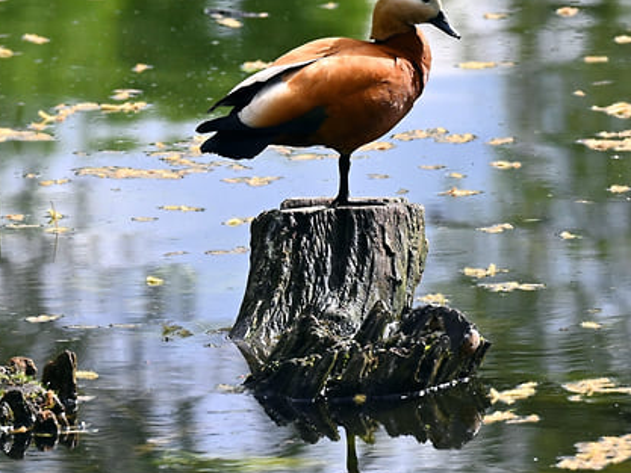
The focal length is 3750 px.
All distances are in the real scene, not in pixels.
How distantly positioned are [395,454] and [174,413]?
1.15 metres

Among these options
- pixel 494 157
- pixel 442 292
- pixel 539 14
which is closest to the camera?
pixel 442 292

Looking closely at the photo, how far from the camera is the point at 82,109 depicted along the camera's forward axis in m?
21.3

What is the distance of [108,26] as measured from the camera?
24202 mm

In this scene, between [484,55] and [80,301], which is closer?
[80,301]

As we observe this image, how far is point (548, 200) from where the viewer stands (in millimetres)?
18150

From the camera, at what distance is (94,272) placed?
55.0 feet

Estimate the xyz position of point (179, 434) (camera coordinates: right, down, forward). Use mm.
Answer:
(-487, 709, 13449)

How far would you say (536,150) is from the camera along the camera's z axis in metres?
19.5

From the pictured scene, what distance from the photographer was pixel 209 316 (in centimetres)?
1573

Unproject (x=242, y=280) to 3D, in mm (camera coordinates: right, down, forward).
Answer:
(-319, 193, 16498)

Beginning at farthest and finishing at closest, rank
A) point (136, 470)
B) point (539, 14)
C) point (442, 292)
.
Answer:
point (539, 14)
point (442, 292)
point (136, 470)

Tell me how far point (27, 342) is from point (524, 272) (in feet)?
7.96

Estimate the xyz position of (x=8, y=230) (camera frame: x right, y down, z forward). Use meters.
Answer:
(-1.45, -0.03, 17.74)

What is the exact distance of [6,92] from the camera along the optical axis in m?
21.8

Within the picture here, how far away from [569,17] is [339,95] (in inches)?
405

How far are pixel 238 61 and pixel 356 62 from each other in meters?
8.49

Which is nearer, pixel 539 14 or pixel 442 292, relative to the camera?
pixel 442 292

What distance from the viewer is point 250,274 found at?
15.0 metres

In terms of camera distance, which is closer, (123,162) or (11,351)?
(11,351)

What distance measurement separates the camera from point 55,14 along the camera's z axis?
81.4 feet

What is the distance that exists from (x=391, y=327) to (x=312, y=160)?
5219 millimetres

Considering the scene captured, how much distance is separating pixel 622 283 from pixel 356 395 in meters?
2.48
